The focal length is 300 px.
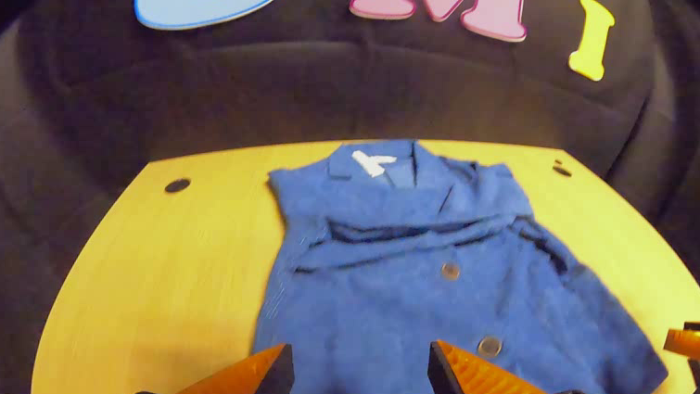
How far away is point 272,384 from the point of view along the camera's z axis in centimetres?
10.1

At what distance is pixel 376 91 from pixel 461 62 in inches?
6.45

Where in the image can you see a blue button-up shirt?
(398, 311)

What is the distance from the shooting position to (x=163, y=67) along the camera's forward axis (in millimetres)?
363

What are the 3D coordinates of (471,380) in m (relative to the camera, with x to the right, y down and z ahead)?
(0.049, 0.081, 0.089)

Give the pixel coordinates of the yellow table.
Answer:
[157, 274]

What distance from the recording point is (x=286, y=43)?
392 mm

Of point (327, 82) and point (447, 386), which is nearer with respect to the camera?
point (447, 386)

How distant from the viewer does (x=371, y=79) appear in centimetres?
46.3

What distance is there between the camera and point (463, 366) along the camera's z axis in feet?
0.339

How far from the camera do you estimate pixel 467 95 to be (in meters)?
0.503

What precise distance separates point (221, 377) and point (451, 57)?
1.814 ft

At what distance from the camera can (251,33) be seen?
36.7cm

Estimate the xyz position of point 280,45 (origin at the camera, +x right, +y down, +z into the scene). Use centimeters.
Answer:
(-10.5, -26.8, 39.3)

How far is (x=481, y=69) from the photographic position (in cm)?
46.1

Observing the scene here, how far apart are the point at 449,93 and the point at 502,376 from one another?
524mm

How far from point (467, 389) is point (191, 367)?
0.235 meters
